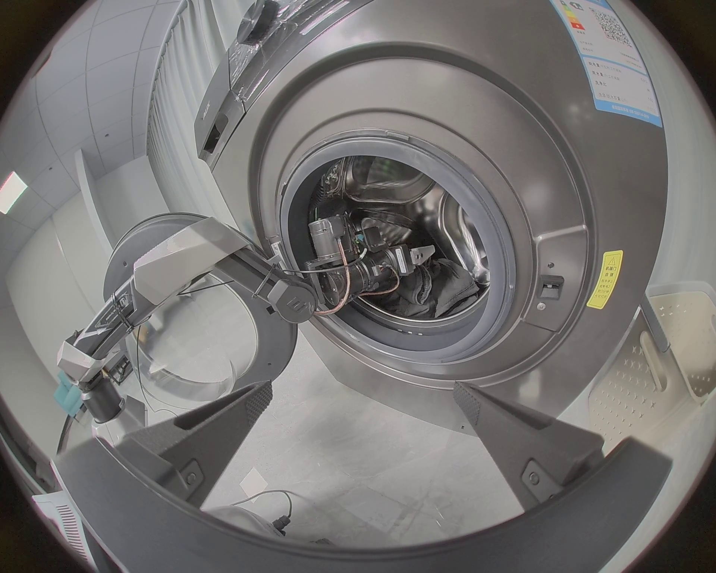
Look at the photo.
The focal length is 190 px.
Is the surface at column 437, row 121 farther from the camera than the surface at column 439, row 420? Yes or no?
No
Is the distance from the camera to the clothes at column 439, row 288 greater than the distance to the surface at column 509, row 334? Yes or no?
Yes
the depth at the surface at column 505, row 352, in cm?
18.6 centimetres
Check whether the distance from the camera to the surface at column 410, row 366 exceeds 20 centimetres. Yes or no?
Yes
